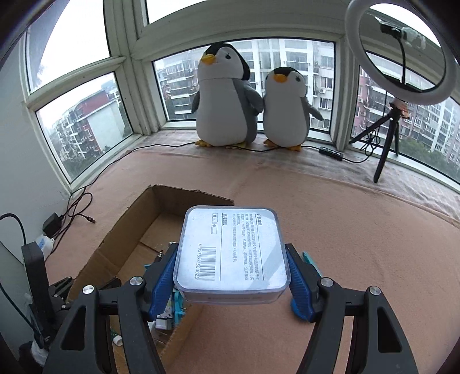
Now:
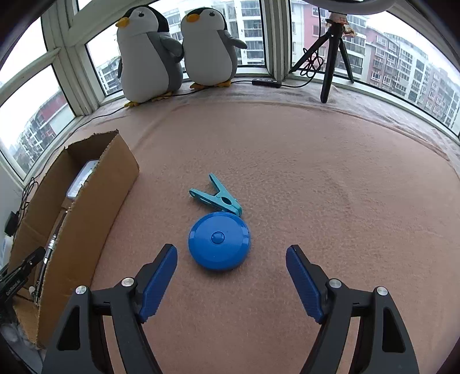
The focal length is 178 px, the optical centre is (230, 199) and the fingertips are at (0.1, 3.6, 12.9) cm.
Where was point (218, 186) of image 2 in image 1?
[314, 266]
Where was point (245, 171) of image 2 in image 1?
[325, 251]
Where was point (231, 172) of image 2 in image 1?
[315, 250]
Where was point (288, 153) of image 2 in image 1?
[350, 236]
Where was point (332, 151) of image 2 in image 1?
[379, 236]
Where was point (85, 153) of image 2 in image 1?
[169, 196]
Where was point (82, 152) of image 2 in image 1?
[167, 195]
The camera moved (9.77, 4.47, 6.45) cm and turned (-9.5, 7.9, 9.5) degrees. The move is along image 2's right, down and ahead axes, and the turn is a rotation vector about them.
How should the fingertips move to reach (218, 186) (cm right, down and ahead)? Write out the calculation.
In image 1: (314, 266)
Lens distortion: too large to triangulate
Depth ≈ 16.8 cm
Right of the camera = (x - centre x) * depth / focal length = (218 - 230) * 16.8 / 178 = -1.1 cm
Down from the camera = (y - centre y) * depth / focal length = (186 - 199) * 16.8 / 178 = -1.2 cm
Offset = (right, down, depth) - fingertips = (-1.1, -1.2, 16.8) - (0.1, 3.6, 12.9) = (-1.2, -4.8, 3.9) cm
Between the fingers? no
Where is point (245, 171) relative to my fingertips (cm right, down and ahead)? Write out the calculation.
In image 1: (325, 251)
Lens distortion: too large to triangulate
Depth ≈ 19.0 cm
Right of the camera = (x - centre x) * depth / focal length = (245 - 230) * 19.0 / 178 = 1.6 cm
Down from the camera = (y - centre y) * depth / focal length = (171 - 199) * 19.0 / 178 = -3.0 cm
Offset = (right, down, depth) - fingertips = (1.6, -3.0, 19.0) - (0.1, 3.6, 12.9) = (1.5, -6.6, 6.1) cm
Between the fingers? no
